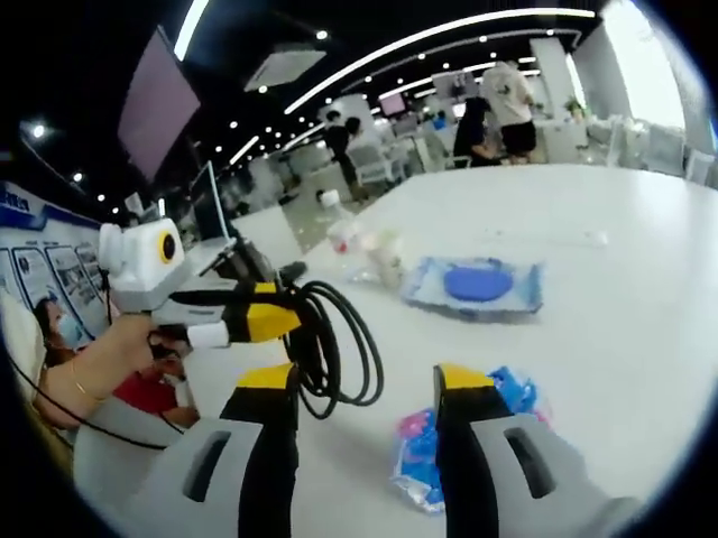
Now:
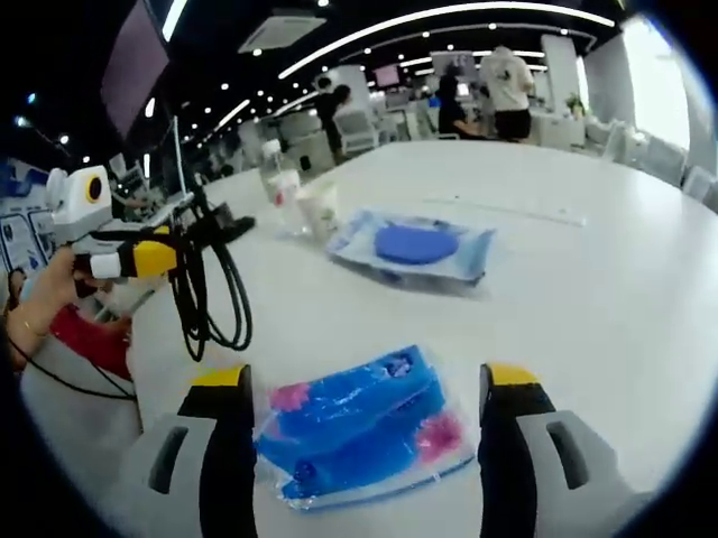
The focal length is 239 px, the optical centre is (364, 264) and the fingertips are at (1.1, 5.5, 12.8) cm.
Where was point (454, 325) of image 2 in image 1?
[526, 348]
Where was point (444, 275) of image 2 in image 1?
[513, 309]
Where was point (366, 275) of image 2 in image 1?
[442, 314]
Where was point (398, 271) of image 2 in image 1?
[476, 310]
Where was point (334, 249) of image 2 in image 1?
[409, 294]
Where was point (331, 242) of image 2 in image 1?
[405, 288]
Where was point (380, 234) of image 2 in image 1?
[448, 277]
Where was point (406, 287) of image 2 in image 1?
[479, 322]
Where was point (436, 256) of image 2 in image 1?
[500, 292]
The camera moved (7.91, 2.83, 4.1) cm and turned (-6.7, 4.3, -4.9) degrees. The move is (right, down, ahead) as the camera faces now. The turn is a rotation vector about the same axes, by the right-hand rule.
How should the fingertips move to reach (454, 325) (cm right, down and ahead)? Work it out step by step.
Match in image 1: (526, 348)
Lens distortion: too large to triangulate
Estimated depth ≈ 19.2 cm
Right of the camera ≈ 7.9 cm
Down from the camera ≈ 5.3 cm
Offset = (right, down, depth) - fingertips = (7.9, 5.3, 19.2) - (1.1, 5.5, 12.8) = (6.8, -0.2, 6.4) cm
Is that point where the fingertips would close? no
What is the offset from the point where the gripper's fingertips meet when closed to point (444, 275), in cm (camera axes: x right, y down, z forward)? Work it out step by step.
Match in image 1: (513, 309)
Lens distortion: too large to triangulate
Estimated depth ≈ 22.6 cm
Right of the camera ≈ 8.0 cm
Down from the camera ≈ 1.0 cm
Offset = (right, down, depth) - fingertips = (8.0, 1.0, 22.6) - (1.1, 5.5, 12.8) = (6.9, -4.5, 9.8) cm
Is that point where the fingertips would close? no
